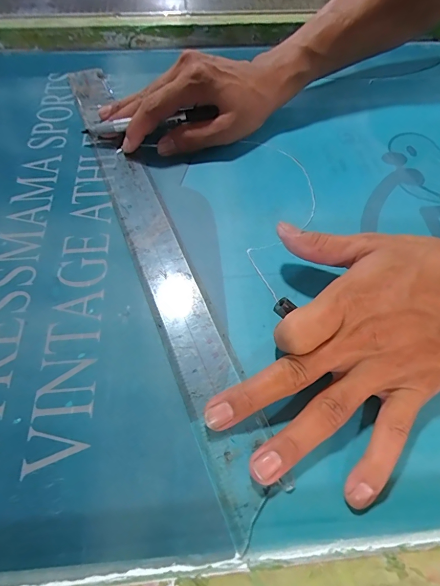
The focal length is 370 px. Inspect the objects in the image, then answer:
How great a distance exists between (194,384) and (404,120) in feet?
1.14

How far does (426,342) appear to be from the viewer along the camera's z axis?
20.3 centimetres

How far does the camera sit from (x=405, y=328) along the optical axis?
0.665ft

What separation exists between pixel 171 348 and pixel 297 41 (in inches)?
12.37

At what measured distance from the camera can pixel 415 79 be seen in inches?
16.51

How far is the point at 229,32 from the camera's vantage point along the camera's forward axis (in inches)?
17.09

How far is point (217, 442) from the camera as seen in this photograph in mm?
204

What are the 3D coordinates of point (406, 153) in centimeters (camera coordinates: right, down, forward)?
(17.6, -13.2, 34.5)

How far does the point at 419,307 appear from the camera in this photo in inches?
8.03

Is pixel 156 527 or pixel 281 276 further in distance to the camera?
pixel 281 276

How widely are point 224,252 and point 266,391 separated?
0.382 feet

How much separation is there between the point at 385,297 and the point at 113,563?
0.638ft

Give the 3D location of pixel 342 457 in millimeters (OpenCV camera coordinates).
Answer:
(68, 91, 202)

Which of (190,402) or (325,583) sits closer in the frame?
(325,583)

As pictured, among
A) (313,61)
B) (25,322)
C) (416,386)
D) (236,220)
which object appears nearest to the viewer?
(416,386)

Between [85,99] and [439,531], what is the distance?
1.485 ft

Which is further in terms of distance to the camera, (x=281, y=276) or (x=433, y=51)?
(x=433, y=51)

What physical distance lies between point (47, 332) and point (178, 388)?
3.79 inches

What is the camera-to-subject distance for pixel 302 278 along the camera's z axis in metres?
0.27

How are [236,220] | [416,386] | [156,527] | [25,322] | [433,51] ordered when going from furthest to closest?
1. [433,51]
2. [236,220]
3. [25,322]
4. [416,386]
5. [156,527]

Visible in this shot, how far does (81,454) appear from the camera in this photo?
0.657 feet

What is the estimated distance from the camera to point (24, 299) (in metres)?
0.25

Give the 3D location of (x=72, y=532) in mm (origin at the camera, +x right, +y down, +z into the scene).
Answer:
(-72, 118, 180)
